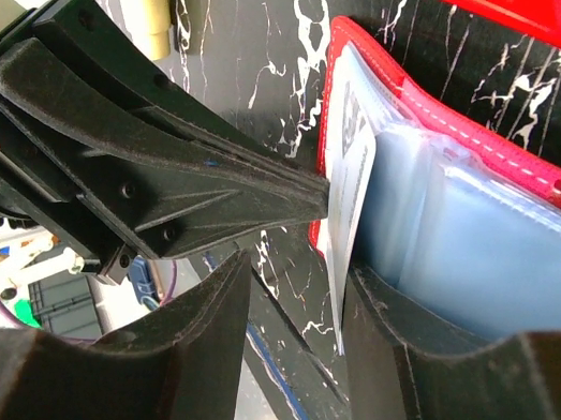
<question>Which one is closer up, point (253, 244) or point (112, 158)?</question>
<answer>point (112, 158)</answer>
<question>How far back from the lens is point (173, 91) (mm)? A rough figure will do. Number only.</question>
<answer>164</answer>
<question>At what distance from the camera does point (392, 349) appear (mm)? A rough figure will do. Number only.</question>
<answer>65</answer>
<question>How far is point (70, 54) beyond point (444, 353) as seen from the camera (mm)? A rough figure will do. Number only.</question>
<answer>85</answer>
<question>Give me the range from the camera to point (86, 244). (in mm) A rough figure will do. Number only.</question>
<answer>176</answer>
